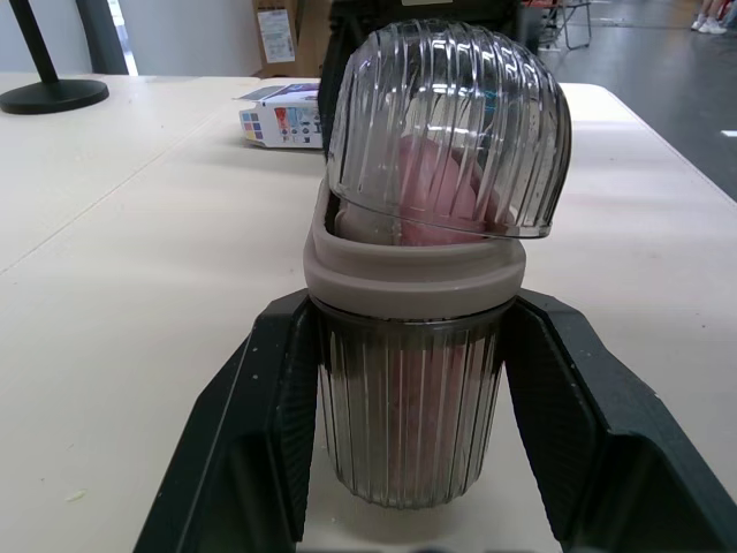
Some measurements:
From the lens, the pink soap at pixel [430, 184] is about 0.073 m away.
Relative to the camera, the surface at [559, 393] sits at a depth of 0.066 m.
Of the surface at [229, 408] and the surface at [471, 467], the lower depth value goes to the surface at [229, 408].
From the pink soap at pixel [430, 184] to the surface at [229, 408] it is 0.046 m.
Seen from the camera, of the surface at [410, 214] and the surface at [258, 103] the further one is the surface at [258, 103].
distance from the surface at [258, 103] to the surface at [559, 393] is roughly 0.336 m
